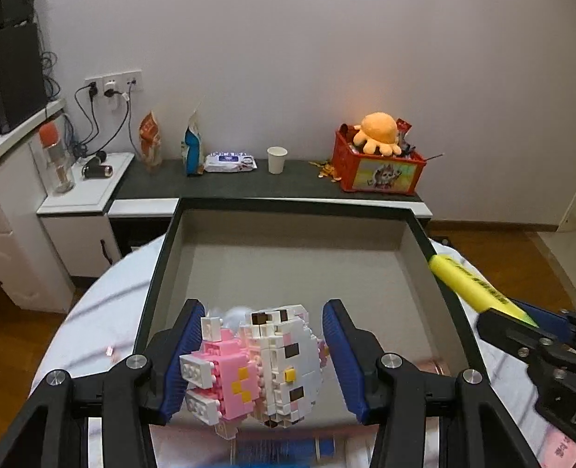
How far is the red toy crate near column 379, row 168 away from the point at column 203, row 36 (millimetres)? About 798 millimetres
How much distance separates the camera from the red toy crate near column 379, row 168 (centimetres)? About 100.3 centimetres
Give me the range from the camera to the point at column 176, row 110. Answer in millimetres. About 972 millimetres
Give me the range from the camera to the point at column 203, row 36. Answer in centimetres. About 80.4 centimetres
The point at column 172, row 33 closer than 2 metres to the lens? Yes
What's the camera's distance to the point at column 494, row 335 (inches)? About 4.7 inches
